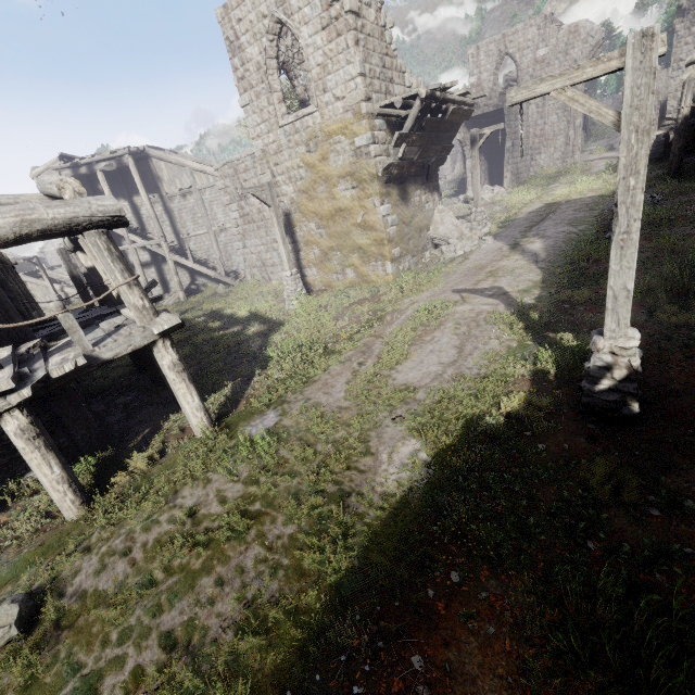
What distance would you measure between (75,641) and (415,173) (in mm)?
16597

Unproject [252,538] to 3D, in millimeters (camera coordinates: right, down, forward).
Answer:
(-1288, 2584, 4711)

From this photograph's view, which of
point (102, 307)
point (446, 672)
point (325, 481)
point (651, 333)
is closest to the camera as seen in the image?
point (446, 672)

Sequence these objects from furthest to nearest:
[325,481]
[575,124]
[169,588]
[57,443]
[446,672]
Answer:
[575,124], [57,443], [325,481], [169,588], [446,672]

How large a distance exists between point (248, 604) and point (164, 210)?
27.8 metres

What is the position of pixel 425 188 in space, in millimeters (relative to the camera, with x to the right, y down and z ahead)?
(3606, -7389, 16141)

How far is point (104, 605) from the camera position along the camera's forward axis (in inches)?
170

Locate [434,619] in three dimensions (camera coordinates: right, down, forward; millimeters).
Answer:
(876, 2726, 3482)

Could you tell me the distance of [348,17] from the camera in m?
11.1

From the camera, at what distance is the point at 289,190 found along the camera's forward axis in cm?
1541

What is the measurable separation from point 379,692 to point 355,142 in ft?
46.9

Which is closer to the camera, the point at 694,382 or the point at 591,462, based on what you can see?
the point at 591,462

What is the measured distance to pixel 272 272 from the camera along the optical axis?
20250 mm

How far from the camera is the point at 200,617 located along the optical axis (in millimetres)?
3891

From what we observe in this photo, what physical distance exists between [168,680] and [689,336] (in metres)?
9.64

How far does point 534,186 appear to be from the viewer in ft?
82.9

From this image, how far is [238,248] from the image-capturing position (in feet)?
68.4

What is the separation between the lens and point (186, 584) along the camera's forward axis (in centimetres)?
431

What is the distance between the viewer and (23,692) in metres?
3.62

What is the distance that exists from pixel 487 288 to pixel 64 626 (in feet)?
38.6

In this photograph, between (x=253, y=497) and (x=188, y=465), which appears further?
(x=188, y=465)

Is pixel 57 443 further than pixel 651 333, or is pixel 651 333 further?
pixel 57 443

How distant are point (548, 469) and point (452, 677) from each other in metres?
2.77
